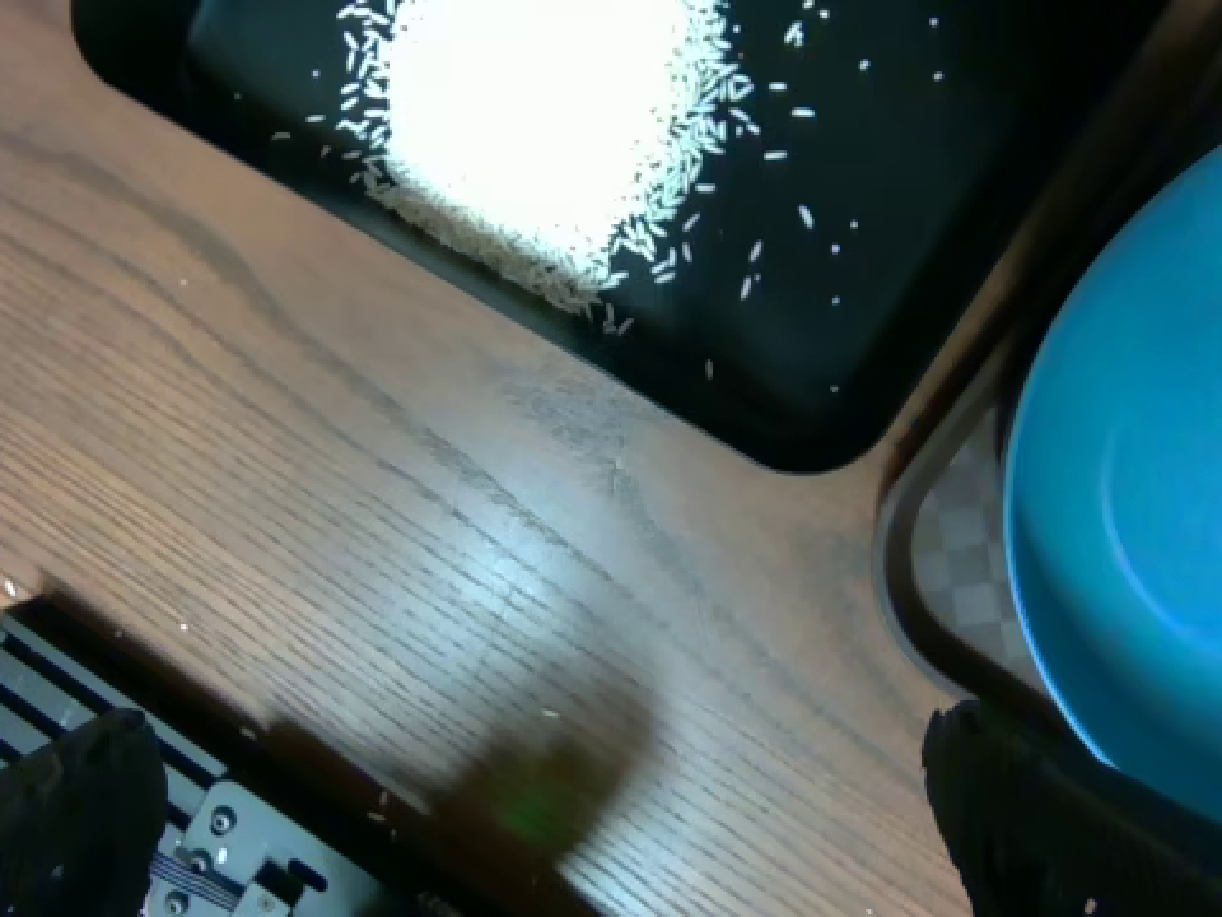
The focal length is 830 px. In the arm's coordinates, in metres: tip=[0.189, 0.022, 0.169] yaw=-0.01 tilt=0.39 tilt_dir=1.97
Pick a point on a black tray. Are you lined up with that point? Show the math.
Black tray: pixel (925, 154)
Where the gripper would land: (625, 511)
Offset right in the image ≈ 0.087 m
Offset up in the image ≈ 0.111 m
Image right, in the arm's axes = (cos(yaw), sin(yaw)) = (cos(-0.01), sin(-0.01)) = (1.000, -0.010)
Image up, in the arm's axes = (-sin(yaw), cos(yaw)) = (0.010, 1.000)
Move = offset right × image right + offset up × image up = 0.087 × (1.000, -0.010) + 0.111 × (0.010, 1.000) = (0.088, 0.110) m
New position = tip + move = (0.189, 0.022) + (0.088, 0.110) = (0.277, 0.132) m
Distance to move = √(0.088² + 0.110²) = 0.141 m
Lined up (within 0.02 m)? 0.141 ≥ 0.02, so no
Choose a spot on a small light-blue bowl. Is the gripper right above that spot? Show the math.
Small light-blue bowl: pixel (1174, 508)
Where the gripper would land: (625, 511)
Offset right in the image ≈ 0.161 m
Offset up in the image ≈ 0.008 m
Image right, in the arm's axes = (cos(yaw), sin(yaw)) = (cos(-0.01), sin(-0.01)) = (1.000, -0.010)
Image up, in the arm's axes = (-sin(yaw), cos(yaw)) = (0.010, 1.000)
Move = offset right × image right + offset up × image up = 0.161 × (1.000, -0.010) + 0.008 × (0.010, 1.000) = (0.161, 0.006) m
New position = tip + move = (0.189, 0.022) + (0.161, 0.006) = (0.350, 0.028) m
Distance to move = √(0.161² + 0.006²) = 0.161 m
Lined up (within 0.02 m)? 0.161 ≥ 0.02, so no
